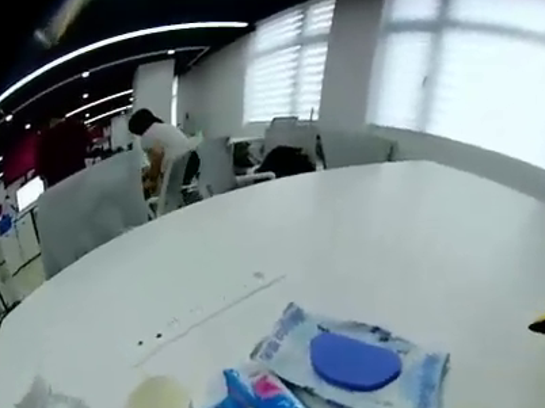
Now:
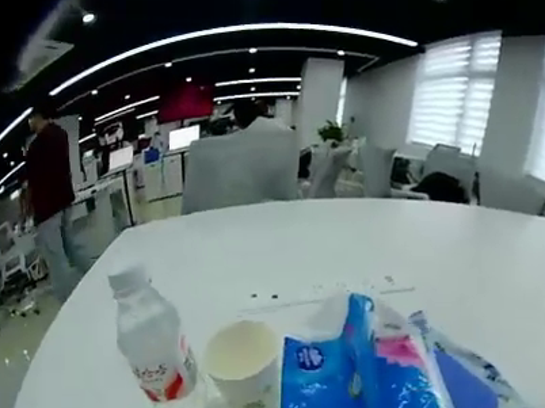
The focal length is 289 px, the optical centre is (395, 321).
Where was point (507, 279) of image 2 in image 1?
[529, 302]
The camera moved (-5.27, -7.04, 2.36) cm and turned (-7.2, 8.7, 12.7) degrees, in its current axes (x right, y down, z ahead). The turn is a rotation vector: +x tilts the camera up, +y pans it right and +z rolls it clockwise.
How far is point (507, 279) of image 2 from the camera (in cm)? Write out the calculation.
Match in image 1: (529, 302)
Lens distortion: too large to triangulate
Depth ~ 50.2 cm
